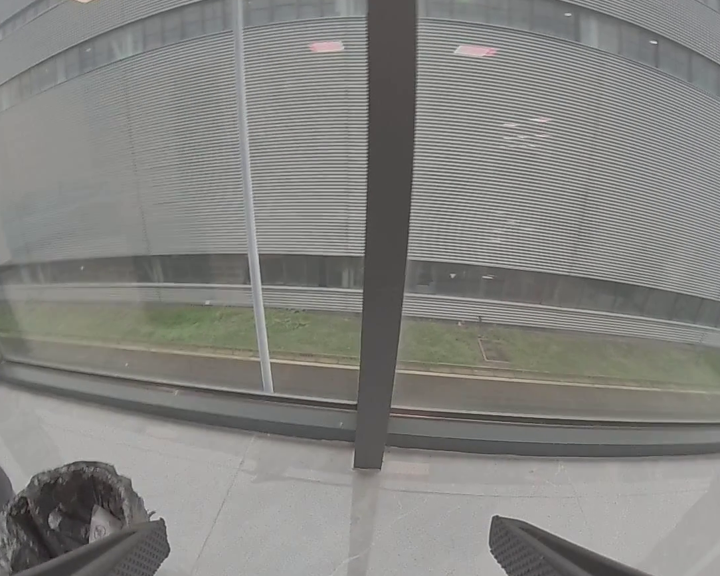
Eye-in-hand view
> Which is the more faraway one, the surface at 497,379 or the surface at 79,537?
the surface at 497,379
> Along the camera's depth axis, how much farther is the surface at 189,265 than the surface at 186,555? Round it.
about 27 cm
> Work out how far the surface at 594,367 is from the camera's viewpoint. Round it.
about 74 cm
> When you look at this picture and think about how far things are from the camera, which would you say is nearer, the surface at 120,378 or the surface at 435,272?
the surface at 435,272
